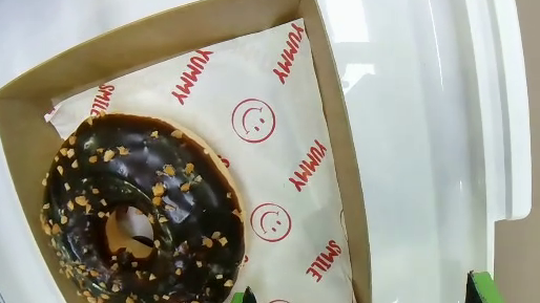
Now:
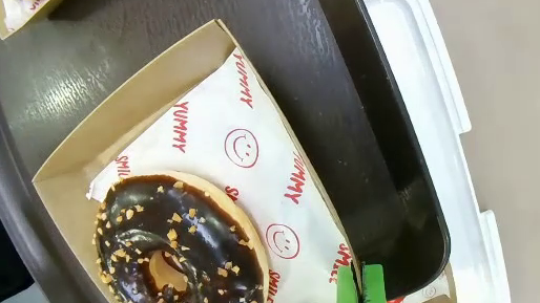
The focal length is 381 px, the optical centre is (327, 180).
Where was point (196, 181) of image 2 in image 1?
moved
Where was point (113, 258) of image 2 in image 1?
moved
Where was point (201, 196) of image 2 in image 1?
moved
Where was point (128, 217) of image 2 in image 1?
moved
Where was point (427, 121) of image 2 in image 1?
[422, 173]
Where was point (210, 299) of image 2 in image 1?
moved
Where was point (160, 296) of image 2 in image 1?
moved
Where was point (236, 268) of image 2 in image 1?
moved
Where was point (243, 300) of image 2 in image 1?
moved
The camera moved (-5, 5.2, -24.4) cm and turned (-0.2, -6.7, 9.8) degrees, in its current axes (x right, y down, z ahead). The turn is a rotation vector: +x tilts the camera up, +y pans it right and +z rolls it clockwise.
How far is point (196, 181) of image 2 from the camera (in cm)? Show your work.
Match in image 1: it moved, so can't triangulate
Depth ~ 15.5 cm
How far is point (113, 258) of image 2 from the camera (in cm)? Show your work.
Match in image 1: it moved, so can't triangulate
Depth ~ 15.6 cm
